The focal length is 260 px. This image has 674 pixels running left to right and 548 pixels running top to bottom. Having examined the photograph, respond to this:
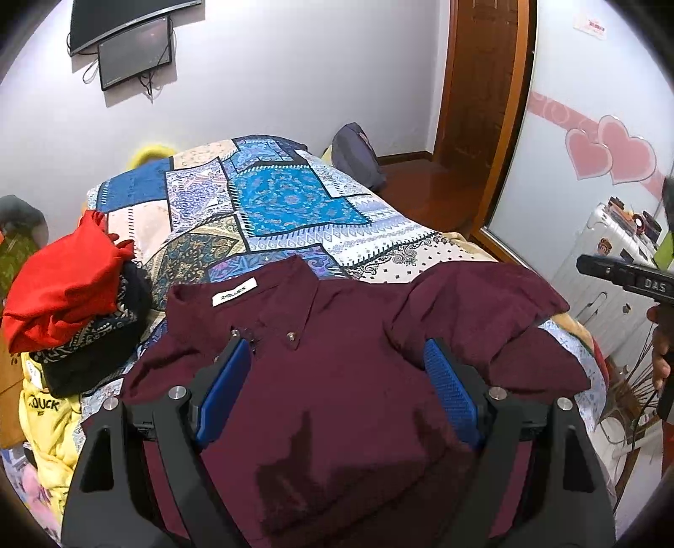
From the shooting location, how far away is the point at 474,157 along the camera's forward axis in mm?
1667

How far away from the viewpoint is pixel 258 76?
108.2 centimetres

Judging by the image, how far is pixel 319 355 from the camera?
265 mm

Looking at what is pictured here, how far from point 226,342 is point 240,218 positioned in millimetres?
264

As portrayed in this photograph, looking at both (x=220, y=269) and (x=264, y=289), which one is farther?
(x=220, y=269)

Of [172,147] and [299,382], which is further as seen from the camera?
[172,147]

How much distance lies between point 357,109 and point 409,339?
5.637 ft

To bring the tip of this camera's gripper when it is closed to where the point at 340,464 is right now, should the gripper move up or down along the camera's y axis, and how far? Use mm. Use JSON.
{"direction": "down", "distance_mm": 115}

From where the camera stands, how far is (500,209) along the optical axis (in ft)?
3.572

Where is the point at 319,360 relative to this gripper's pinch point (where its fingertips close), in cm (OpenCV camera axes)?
(-2.0, 5.8, 12.9)

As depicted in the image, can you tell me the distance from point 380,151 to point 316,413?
78.37 inches

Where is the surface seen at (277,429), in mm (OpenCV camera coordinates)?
(-52, 135, 188)

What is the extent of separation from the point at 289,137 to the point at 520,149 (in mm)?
1301

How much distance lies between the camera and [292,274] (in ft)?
1.079

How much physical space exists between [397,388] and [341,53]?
1738mm

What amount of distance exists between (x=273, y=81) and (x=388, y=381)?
154.5cm

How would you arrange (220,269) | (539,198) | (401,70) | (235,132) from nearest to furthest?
(220,269) < (539,198) < (235,132) < (401,70)

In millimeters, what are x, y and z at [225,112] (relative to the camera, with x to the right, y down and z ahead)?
(-623, -877, 1137)

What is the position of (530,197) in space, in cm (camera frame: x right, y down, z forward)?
(88.0, -33.7, 91.0)

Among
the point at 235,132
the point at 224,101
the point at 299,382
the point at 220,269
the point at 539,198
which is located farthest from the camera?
the point at 235,132

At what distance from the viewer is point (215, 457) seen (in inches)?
6.25

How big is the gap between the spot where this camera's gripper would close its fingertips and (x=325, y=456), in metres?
0.118

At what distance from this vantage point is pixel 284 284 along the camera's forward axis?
31.9 cm

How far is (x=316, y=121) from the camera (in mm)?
1453

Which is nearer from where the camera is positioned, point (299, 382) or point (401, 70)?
point (299, 382)

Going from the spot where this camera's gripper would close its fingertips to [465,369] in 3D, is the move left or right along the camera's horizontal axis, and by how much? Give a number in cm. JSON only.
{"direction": "right", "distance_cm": 4.9}

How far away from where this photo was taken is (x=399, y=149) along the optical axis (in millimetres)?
1930
